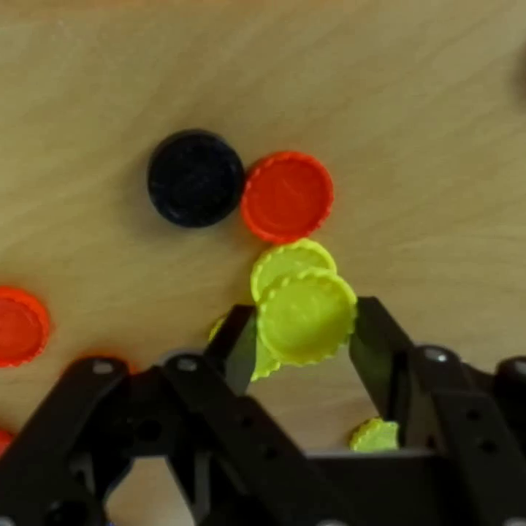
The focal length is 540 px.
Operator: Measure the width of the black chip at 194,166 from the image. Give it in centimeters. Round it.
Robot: 3 centimetres
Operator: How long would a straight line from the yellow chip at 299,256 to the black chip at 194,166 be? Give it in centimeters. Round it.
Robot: 5 centimetres
